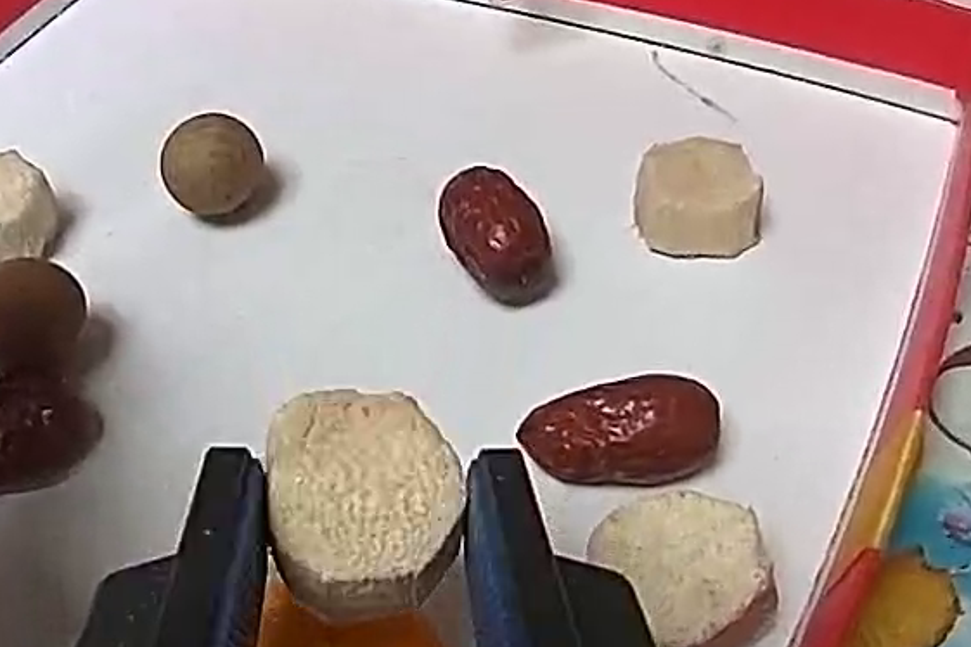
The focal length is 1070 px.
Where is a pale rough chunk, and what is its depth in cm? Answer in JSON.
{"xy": [698, 192], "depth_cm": 19.6}
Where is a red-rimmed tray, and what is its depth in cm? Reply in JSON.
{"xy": [333, 12], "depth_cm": 29.0}
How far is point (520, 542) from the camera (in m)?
0.10
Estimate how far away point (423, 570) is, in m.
0.11
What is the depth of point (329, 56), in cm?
27.4
